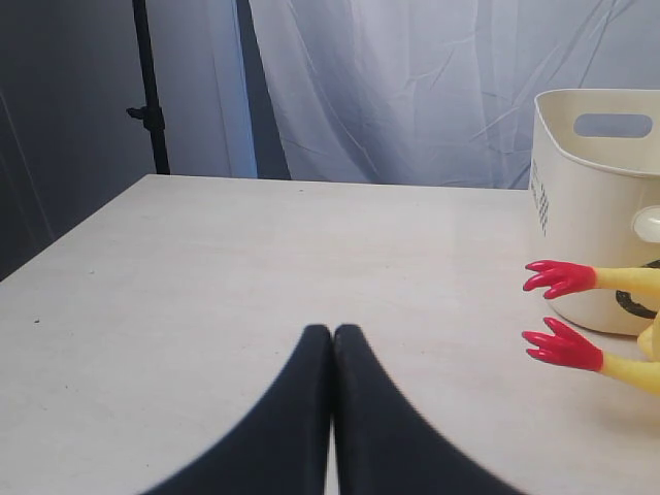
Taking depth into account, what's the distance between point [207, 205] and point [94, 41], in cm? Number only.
69.2
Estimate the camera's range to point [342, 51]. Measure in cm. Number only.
84.0
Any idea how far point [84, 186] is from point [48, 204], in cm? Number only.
15.9
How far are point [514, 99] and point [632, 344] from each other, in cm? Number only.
45.7
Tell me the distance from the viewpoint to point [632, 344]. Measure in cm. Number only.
39.8
